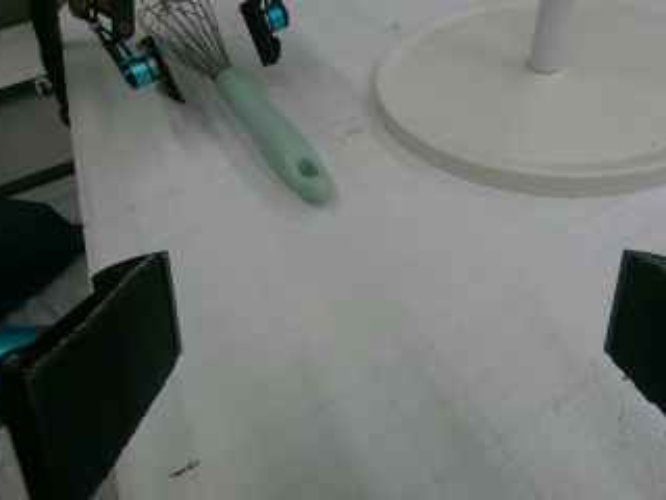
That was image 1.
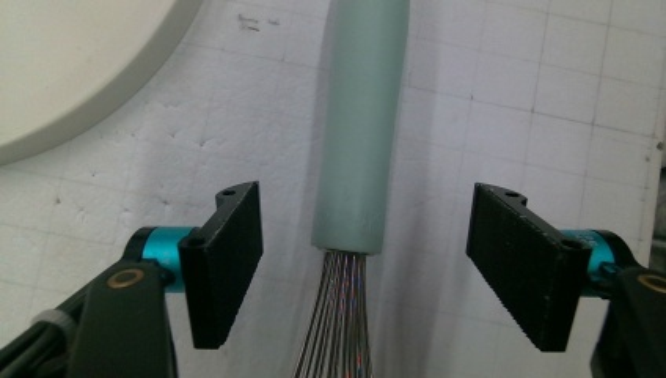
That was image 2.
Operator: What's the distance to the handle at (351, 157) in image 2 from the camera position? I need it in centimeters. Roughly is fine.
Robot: 10 cm
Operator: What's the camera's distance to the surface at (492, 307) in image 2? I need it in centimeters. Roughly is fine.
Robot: 12 cm
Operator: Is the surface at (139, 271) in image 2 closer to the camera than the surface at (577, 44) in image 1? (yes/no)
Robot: yes
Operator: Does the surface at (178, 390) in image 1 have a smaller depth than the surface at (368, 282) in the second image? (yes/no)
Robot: no
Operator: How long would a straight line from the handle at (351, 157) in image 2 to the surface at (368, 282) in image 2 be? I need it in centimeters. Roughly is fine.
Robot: 5 cm
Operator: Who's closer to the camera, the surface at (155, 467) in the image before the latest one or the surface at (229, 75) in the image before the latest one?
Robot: the surface at (155, 467) in the image before the latest one
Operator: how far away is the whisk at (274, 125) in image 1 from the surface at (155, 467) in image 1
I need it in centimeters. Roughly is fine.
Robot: 17 cm
